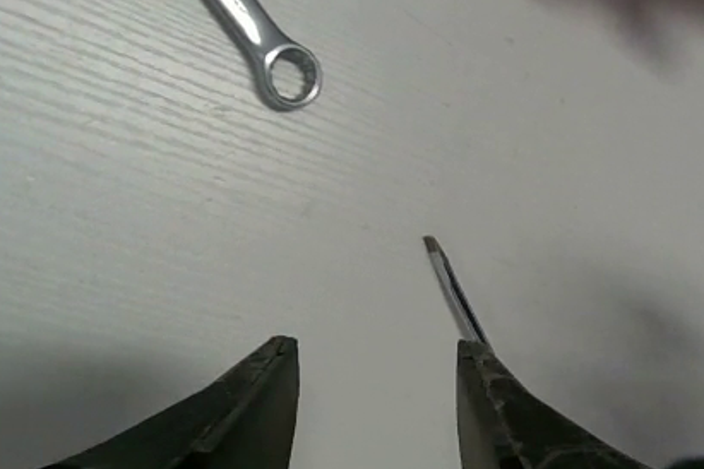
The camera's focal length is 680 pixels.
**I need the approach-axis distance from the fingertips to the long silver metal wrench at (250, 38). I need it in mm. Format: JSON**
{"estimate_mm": 136}

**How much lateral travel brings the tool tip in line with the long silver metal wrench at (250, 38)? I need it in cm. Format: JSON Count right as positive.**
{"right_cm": -4.9}

